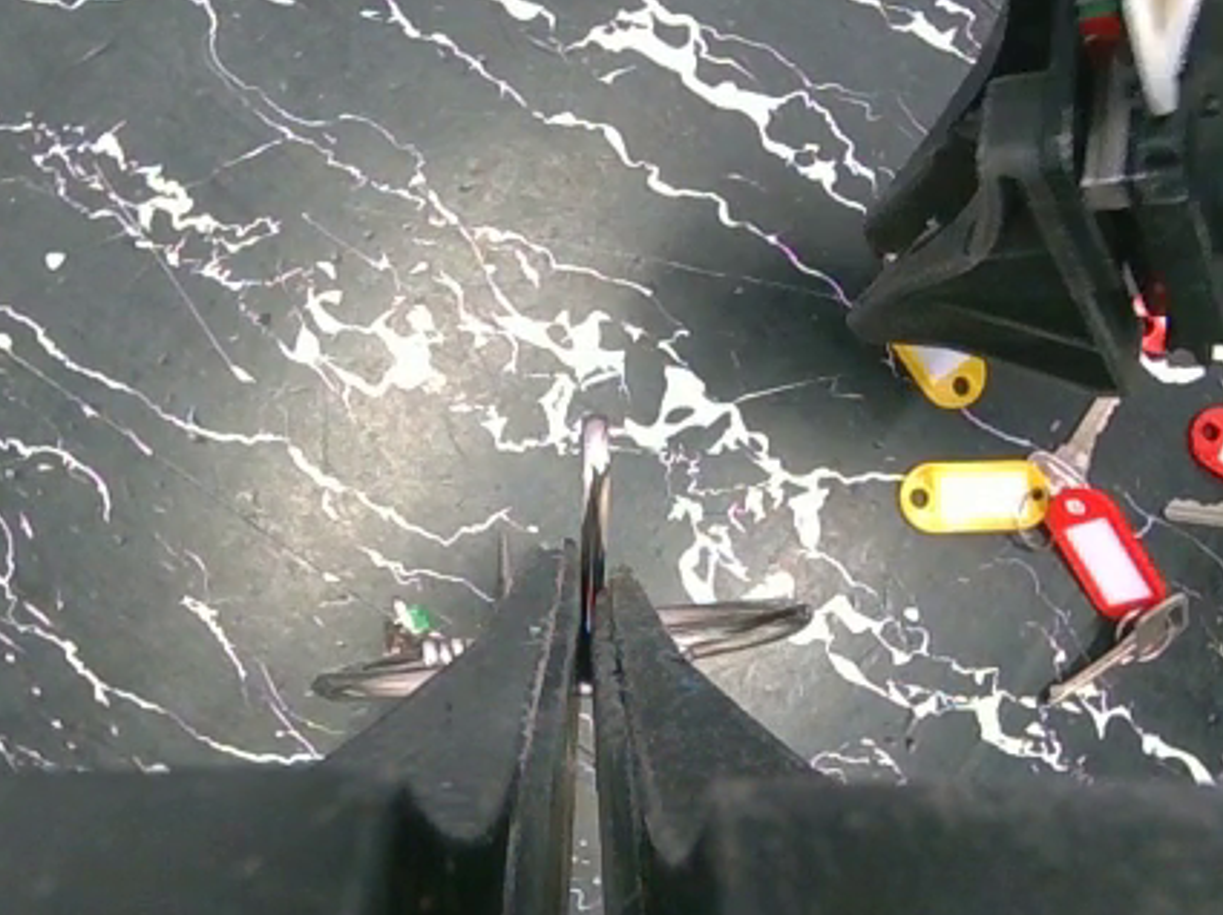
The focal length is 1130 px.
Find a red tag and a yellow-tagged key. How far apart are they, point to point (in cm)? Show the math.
Red tag: at (1089, 530), depth ≈ 34.6 cm
Yellow-tagged key: at (953, 496), depth ≈ 34.9 cm
Offset in the image plane ≈ 4.2 cm
Depth offset = 34.9 - 34.6 = 0.3 cm
Total distance = sqrt(offset in the image plane^2 + depth offset^2) = sqrt(4.2^2 + 0.3^2) = 4.2 cm
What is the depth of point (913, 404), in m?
0.355
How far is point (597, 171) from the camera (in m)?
0.347
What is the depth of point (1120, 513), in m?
0.363
